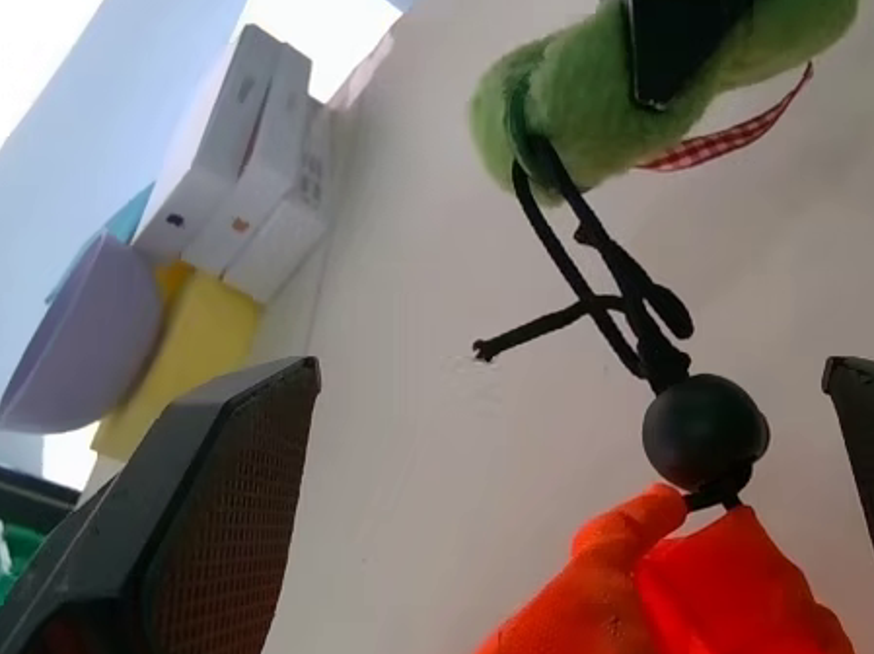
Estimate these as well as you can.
How far away from the viewer does the black bead near (703, 433) sit? Answer: 0.116 metres.
How wide is the black bead near (703, 433) from the gripper's point of view? Answer: 0.018 metres.
